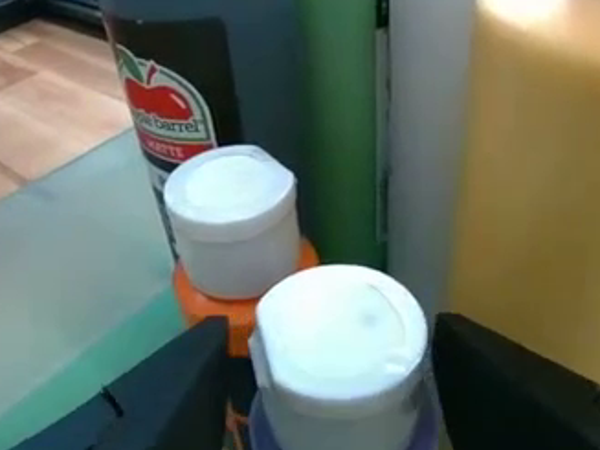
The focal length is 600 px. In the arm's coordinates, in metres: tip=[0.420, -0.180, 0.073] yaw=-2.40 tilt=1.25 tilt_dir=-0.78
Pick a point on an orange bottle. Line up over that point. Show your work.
Orange bottle: pixel (233, 219)
Where the gripper would land: (345, 343)
Gap right in the picture: about -0.018 m
Gap up in the picture: about 0.017 m
Picture right, in the arm's axes = (cos(yaw), sin(yaw)) = (cos(-2.40), sin(-2.40)) = (-0.737, -0.675)
Picture up, in the arm's axes = (-sin(yaw), cos(yaw)) = (0.675, -0.737)
Move = gap right * picture right + gap up * picture up = -0.018 * (-0.737, -0.675) + 0.017 * (0.675, -0.737) = (0.025, 0.000) m
Target = tip + move = (0.420, -0.180) + (0.025, 0.000) = (0.445, -0.180) m
Length of the move = sqrt(0.025^2 + 0.000^2) = 0.025 m
Lined up before the move (within 0.02 m)? 0.025 >= 0.02, so no
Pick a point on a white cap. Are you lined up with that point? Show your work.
White cap: pixel (336, 359)
Where the gripper would land: (345, 343)
Gap right in the picture: about -0.001 m
Gap up in the picture: about -0.019 m
Picture right, in the arm's axes = (cos(yaw), sin(yaw)) = (cos(-2.40), sin(-2.40)) = (-0.737, -0.675)
Picture up, in the arm's axes = (-sin(yaw), cos(yaw)) = (0.675, -0.737)
Move = gap right * picture right + gap up * picture up = -0.001 * (-0.737, -0.675) + (-0.019) * (0.675, -0.737) = (-0.012, 0.015) m
Target = tip + move = (0.420, -0.180) + (-0.012, 0.015) = (0.408, -0.165) m
Length of the move = sqrt((-0.012)^2 + 0.015^2) = 0.019 m
Lined up (within 0.02 m)? 0.019 < 0.02, so yes
